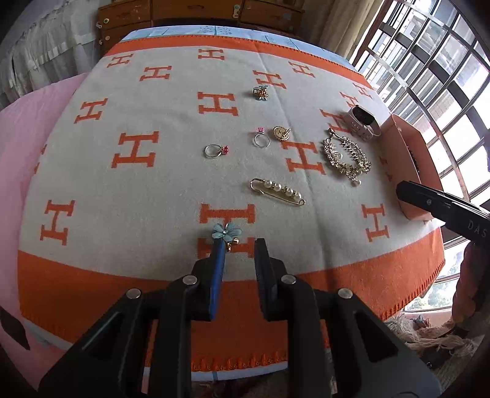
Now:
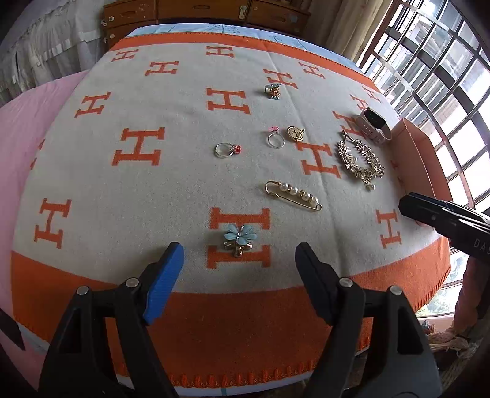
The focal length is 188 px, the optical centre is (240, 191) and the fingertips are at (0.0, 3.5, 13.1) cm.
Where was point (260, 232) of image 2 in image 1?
[245, 225]
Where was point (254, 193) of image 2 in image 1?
[241, 190]
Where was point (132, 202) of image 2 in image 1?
[130, 201]
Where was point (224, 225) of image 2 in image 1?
[212, 219]
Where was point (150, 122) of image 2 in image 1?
[145, 127]
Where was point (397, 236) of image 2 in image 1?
[384, 229]
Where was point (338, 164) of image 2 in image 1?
[323, 161]
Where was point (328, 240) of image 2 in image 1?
[311, 233]
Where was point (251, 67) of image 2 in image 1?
[241, 69]
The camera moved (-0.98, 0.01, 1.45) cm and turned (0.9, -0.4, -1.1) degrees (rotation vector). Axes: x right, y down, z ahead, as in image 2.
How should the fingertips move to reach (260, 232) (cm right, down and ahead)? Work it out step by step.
Match in image 1: (245, 225)
Lens distortion: small
Without the rotation = (245, 225) rotated by (-0.9, 0.4, 1.1) degrees = (246, 228)
Parallax in x = 246 - 260 = -14 px
Pixels from centre = 246 - 240 = 6 px
Depth = (focal length * move right - pixels from centre * move ahead) / parallax = (188 * (-0.98) - 6 * 1.45) / (-14) = (-184.24 - 8.7) / (-14) = -192.94 / (-14) = 13.8 cm
Right of the camera = (x - centre x) * depth / focal length = (260 - 240) * 13.8 / 188 = 1.5 cm
Down from the camera = (y - centre y) * depth / focal length = (232 - 191) * 13.8 / 188 = 3.0 cm
From the fingertips = (right, down, depth) - fingertips = (1.5, 3.0, 13.8) - (0.0, 3.5, 13.1) = (1.5, -0.5, 0.7) cm
Between the fingers? maybe
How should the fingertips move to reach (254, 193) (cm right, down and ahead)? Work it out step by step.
Match in image 1: (241, 190)
Lens distortion: small
Without the rotation = (241, 190) rotated by (-0.9, 0.4, 1.1) degrees = (242, 193)
Parallax in x = 242 - 254 = -12 px
Pixels from centre = 242 - 240 = 2 px
Depth = (focal length * move right - pixels from centre * move ahead) / parallax = (188 * (-0.98) - 2 * 1.45) / (-12) = (-184.24 - 2.9) / (-12) = -187.14 / (-12) = 15.6 cm
Right of the camera = (x - centre x) * depth / focal length = (254 - 240) * 15.6 / 188 = 1.2 cm
Down from the camera = (y - centre y) * depth / focal length = (193 - 191) * 15.6 / 188 = 0.2 cm
From the fingertips = (right, down, depth) - fingertips = (1.2, 0.2, 15.6) - (0.0, 3.5, 13.1) = (1.2, -3.3, 2.5) cm
Between the fingers? no
